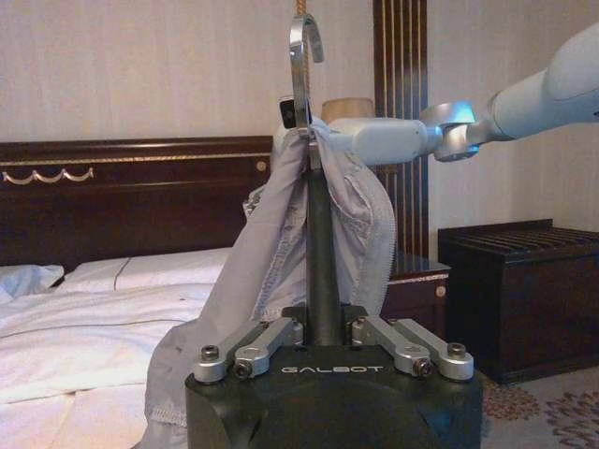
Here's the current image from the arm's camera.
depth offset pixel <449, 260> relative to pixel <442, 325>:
45 cm
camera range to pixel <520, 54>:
210 cm
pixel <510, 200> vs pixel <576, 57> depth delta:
175 cm
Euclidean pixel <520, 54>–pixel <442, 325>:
166 cm
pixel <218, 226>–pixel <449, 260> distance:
124 cm
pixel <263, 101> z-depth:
180 cm
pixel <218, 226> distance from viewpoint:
177 cm
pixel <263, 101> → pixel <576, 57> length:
151 cm
